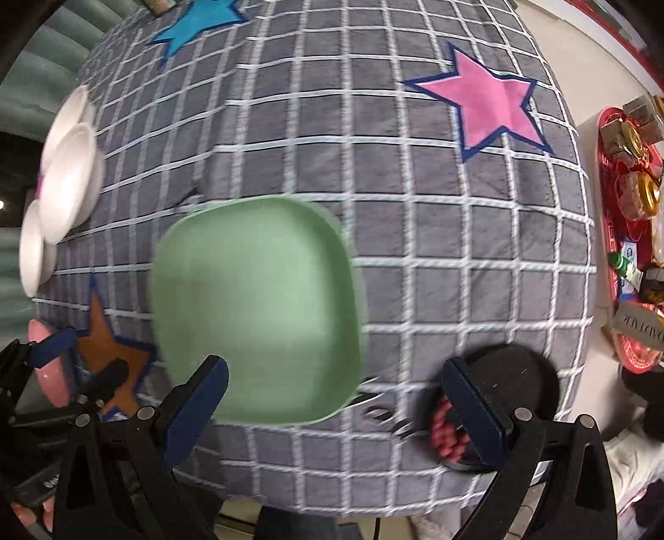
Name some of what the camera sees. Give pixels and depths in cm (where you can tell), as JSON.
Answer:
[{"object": "green squarish bowl", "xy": [256, 307], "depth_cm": 20.2}, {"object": "pink bowl", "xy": [49, 369]}]

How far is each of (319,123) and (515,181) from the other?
181 mm

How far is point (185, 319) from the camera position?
0.670ft

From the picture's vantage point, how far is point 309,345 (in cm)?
20.0

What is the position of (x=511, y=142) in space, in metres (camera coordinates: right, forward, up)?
(0.168, 0.180, 0.121)

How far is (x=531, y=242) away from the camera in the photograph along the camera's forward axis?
7.11 inches

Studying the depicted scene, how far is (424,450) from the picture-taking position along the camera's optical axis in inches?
7.49

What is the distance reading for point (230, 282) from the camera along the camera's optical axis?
0.203 metres

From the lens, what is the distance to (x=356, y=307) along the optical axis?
0.652 ft

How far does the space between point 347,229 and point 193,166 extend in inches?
6.09

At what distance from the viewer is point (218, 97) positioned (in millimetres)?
203

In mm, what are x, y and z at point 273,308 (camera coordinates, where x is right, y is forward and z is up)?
(-46, 202, -30)

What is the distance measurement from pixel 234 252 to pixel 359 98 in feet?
0.569

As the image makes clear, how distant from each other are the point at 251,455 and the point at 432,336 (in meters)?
0.206

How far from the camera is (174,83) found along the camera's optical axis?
20.5 centimetres
